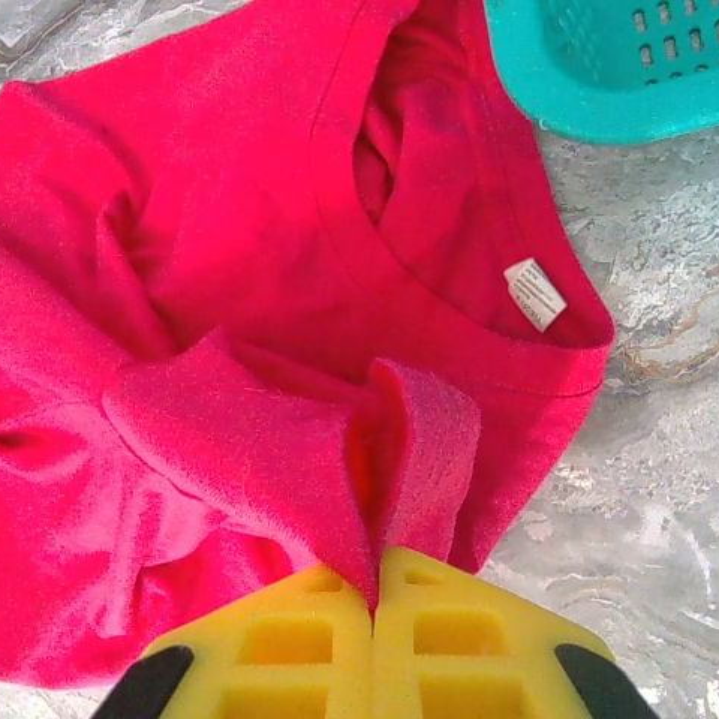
How wide does the white tag located at <537, 292> measure?
Answer: Approx. 1.6cm.
What's your best estimate of how long the white tag located at <537, 292> is?
Answer: Approx. 2.8cm.
